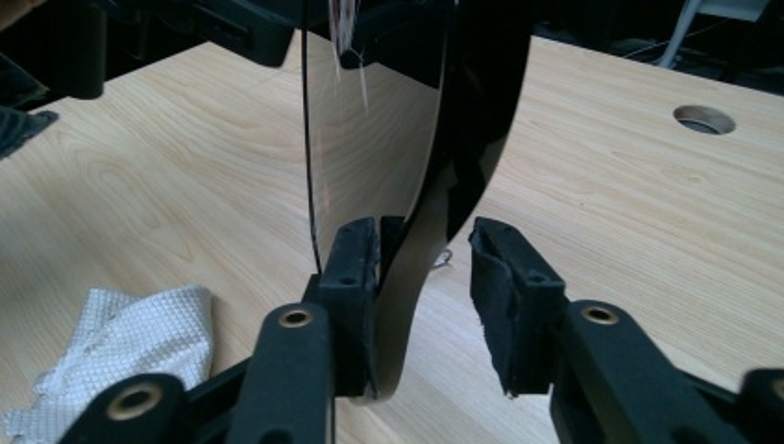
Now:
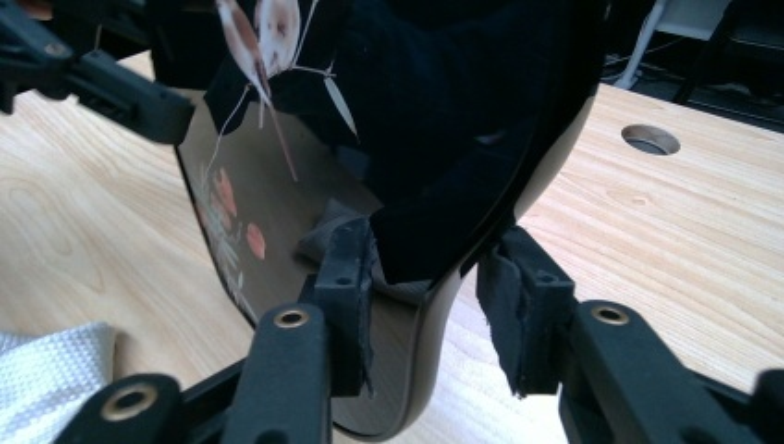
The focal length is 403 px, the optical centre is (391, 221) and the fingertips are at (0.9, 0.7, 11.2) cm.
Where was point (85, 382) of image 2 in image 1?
[193, 334]
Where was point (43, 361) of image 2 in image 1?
[156, 315]
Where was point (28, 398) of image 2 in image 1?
[149, 345]
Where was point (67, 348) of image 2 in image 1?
[175, 305]
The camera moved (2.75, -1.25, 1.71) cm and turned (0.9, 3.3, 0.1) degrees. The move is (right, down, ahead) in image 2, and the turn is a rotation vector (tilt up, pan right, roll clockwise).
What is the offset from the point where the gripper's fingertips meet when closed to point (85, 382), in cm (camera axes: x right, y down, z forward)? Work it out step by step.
Same point in image 1: (193, 334)
Lens distortion: small
Corrected for the turn = (193, 334) rotated by (-0.9, -3.3, -0.1) degrees = (163, 345)
Parallax in x = 163 - 85 = 78 px
Pixels from centre = 163 - 391 = -228 px
Depth = (focal length * move right - pixels from centre * move ahead) / parallax = (403 * 2.75 - (-228) * 1.71) / 78 = (1108.25 - (-389.88)) / 78 = 1498.13 / 78 = 19.2 cm
Right of the camera = (x - centre x) * depth / focal length = (85 - 391) * 19.2 / 403 = -14.6 cm
Down from the camera = (y - centre y) * depth / focal length = (382 - 221) * 19.2 / 403 = 7.7 cm
Offset = (right, down, depth) - fingertips = (-14.6, 7.7, 19.2) - (0.9, 0.7, 11.2) = (-15.5, 7.0, 8.0) cm
Would closing now pinch that exact spot? no
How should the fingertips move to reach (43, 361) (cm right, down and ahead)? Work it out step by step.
Same point in image 1: (156, 315)
Lens distortion: small
Corrected for the turn = (156, 315) rotated by (-0.9, -3.3, -0.1) degrees = (123, 326)
Parallax in x = 123 - 43 = 80 px
Pixels from centre = 123 - 391 = -268 px
Depth = (focal length * move right - pixels from centre * move ahead) / parallax = (403 * 2.75 - (-268) * 1.71) / 80 = (1108.25 - (-458.28)) / 80 = 1566.53 / 80 = 19.6 cm
Right of the camera: about -17.1 cm
Down from the camera: about 6.9 cm
Offset = (right, down, depth) - fingertips = (-17.1, 6.9, 19.6) - (0.9, 0.7, 11.2) = (-18.0, 6.2, 8.4) cm
Would closing now pinch that exact spot? no
